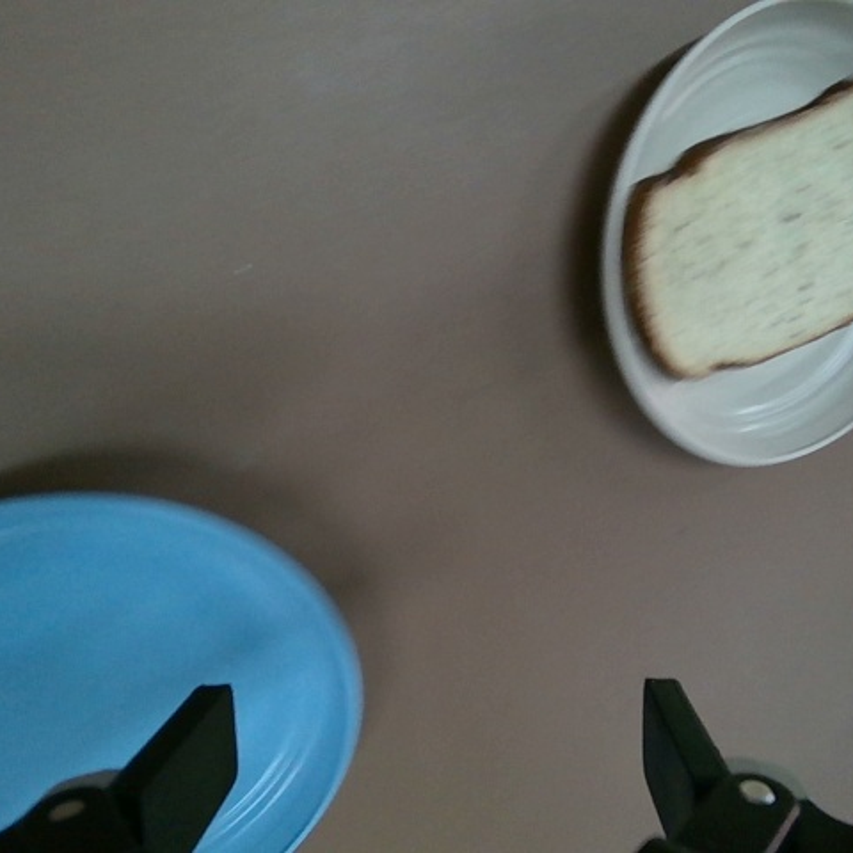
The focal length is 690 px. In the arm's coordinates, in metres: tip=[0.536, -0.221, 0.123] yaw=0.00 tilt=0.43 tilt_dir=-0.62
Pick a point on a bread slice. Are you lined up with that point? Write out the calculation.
Bread slice: pixel (756, 244)
Spot straight below the gripper: (349, 490)
Error right in the picture ≈ 0.184 m
Error up in the picture ≈ 0.091 m
Picture right, in the arm's axes = (cos(yaw), sin(yaw)) = (cos(0.00), sin(0.00)) = (1.000, 0.000)
Picture up, in the arm's axes = (-sin(yaw), cos(yaw)) = (0.000, 1.000)
Move = error right · picture right + error up · picture up = 0.184 · (1.000, 0.000) + 0.091 · (0.000, 1.000) = (0.184, 0.091) m
New position = tip + move = (0.536, -0.221) + (0.184, 0.091) = (0.720, -0.130) m
Length of the move = √(0.184² + 0.091²) = 0.205 m
Lined up (within 0.02 m)? 0.205 ≥ 0.02, so no
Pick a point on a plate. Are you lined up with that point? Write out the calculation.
Plate: pixel (768, 413)
Spot straight below the gripper: (349, 490)
Error right in the picture ≈ 0.206 m
Error up in the picture ≈ 0.010 m
Picture right, in the arm's axes = (cos(yaw), sin(yaw)) = (cos(0.00), sin(0.00)) = (1.000, 0.000)
Picture up, in the arm's axes = (-sin(yaw), cos(yaw)) = (0.000, 1.000)
Move = error right · picture right + error up · picture up = 0.206 · (1.000, 0.000) + 0.010 · (0.000, 1.000) = (0.206, 0.010) m
New position = tip + move = (0.536, -0.221) + (0.206, 0.010) = (0.742, -0.211) m
Length of the move = √(0.206² + 0.010²) = 0.206 m
Lined up (within 0.02 m)? 0.206 ≥ 0.02, so no
